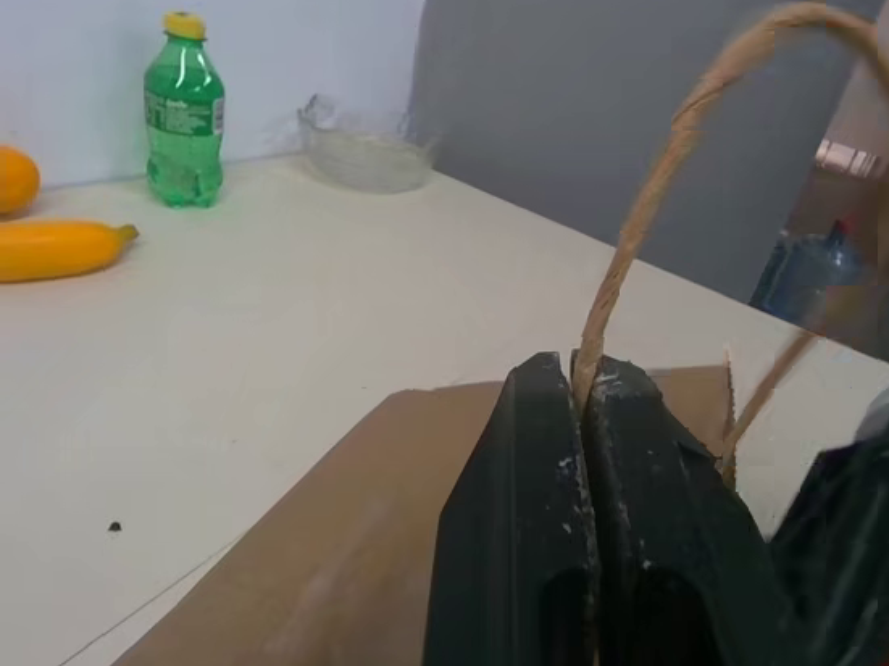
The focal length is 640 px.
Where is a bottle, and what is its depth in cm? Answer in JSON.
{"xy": [184, 94], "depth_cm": 52.8}
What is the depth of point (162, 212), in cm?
56.4
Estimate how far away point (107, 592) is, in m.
0.25
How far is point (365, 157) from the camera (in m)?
0.71
